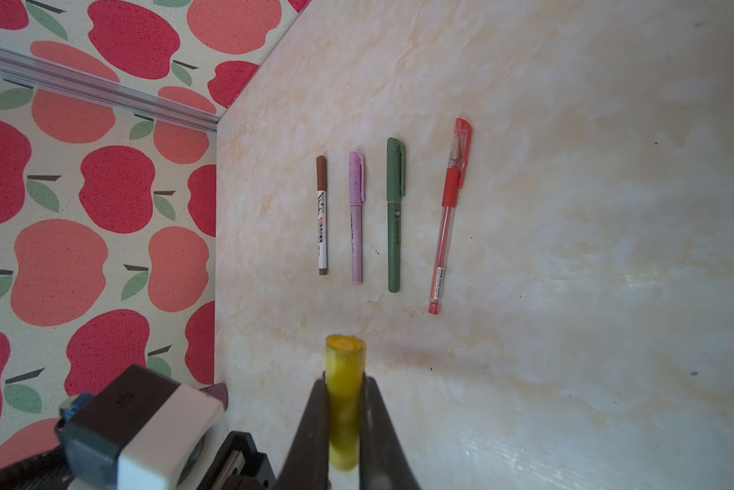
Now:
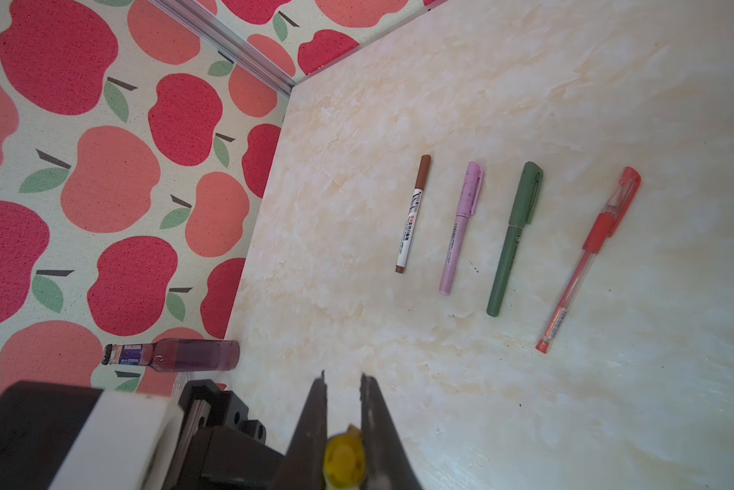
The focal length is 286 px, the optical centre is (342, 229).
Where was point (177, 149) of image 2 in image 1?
[119, 219]
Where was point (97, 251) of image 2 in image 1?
[63, 342]
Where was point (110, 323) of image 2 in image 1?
hidden
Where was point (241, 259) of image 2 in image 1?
[211, 302]
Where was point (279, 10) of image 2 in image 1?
[173, 60]
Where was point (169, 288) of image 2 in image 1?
[147, 353]
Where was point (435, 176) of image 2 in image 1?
[332, 174]
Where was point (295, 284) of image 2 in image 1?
[254, 311]
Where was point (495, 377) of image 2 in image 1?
[409, 349]
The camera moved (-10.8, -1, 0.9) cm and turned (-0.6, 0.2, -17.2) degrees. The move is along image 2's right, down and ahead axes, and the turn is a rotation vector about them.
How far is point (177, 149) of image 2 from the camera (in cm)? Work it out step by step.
Match in image 1: (119, 219)
Lens distortion: small
With the camera's turn undone = (119, 219) rotated by (0.6, -0.2, 17.2) degrees = (130, 150)
Disparity in x = 130 − 177 = -47 px
Pixels from centre = 130 − 342 = -212 px
Depth = (focal length × move right − pixels from centre × move ahead) ÷ disparity = (286 × (-10.8) − (-212) × 0.9) ÷ (-47) = (-3088.8 − (-190.8)) ÷ (-47) = -2898 ÷ (-47) = 61.7 cm
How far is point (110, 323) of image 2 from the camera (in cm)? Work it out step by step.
Match in image 1: hidden, so can't triangulate
Estimated depth ≈ 54.3 cm
